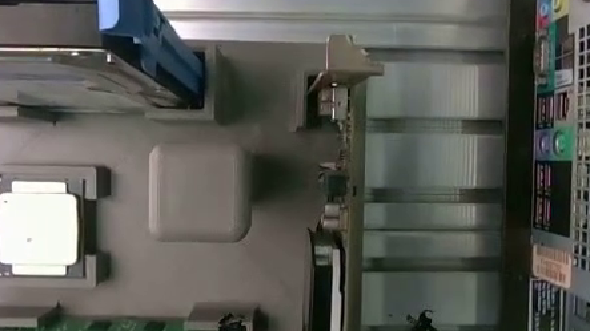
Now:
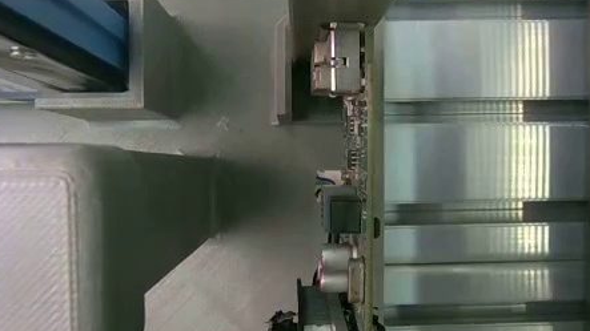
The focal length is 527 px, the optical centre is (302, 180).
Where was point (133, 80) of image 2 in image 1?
[207, 102]
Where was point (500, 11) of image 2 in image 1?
[447, 57]
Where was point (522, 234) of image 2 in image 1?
[457, 211]
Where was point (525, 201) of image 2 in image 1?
[460, 188]
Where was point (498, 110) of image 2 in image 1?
[443, 126]
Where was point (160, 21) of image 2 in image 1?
[220, 63]
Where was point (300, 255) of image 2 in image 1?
[307, 216]
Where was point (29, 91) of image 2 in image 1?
[140, 106]
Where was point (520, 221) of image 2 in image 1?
[456, 202]
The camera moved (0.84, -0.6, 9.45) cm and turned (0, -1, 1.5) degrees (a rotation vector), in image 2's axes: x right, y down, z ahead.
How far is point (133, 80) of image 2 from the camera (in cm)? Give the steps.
Same point in image 1: (207, 102)
Lens distortion: small
With the camera's turn undone = (207, 102) rotated by (0, 1, -1.5) degrees = (214, 105)
Parallax in x = 214 − 133 = 81 px
Pixels from centre = 214 − 302 = -88 px
Depth = (focal length × move right − pixels from centre × move ahead) ÷ parallax = (527 × 0.84 − (-88) × 9.45) ÷ 81 = (442.68 − (-831.6)) ÷ 81 = 1274.28 ÷ 81 = 15.7 cm
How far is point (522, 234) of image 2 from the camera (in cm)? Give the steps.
Same point in image 1: (457, 211)
Lens distortion: small
With the camera's turn undone = (457, 211) rotated by (0, 1, -1.5) degrees = (468, 207)
Parallax in x = 468 − 522 = -54 px
Pixels from centre = 468 − 302 = 166 px
Depth = (focal length × move right − pixels from centre × move ahead) ÷ parallax = (527 × 0.84 − 166 × 9.45) ÷ (-54) = (442.68 − 1568.7) ÷ (-54) = -1126.02 ÷ (-54) = 20.9 cm
